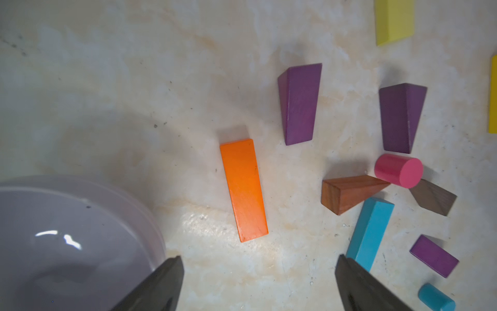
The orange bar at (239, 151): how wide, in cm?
2.8 cm.
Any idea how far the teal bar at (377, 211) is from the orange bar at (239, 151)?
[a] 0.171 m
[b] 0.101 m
a
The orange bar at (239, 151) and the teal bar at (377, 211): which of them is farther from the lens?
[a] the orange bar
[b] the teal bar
b
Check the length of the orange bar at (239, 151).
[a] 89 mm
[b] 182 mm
a
